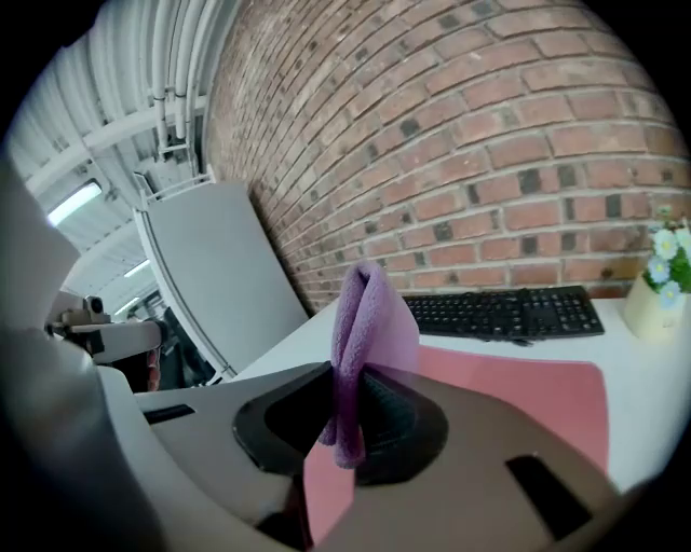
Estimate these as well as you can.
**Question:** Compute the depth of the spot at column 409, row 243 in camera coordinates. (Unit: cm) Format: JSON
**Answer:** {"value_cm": 39.2}

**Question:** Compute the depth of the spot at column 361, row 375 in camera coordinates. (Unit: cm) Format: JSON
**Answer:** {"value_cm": 8.8}

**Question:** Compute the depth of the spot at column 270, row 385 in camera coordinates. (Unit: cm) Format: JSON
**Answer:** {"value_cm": 6.5}

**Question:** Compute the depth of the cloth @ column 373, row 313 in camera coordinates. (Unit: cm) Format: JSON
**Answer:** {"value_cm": 9.9}

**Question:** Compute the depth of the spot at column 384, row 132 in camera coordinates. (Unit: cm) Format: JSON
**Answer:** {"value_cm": 28.1}

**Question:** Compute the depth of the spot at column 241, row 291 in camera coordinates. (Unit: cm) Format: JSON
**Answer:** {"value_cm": 69.6}

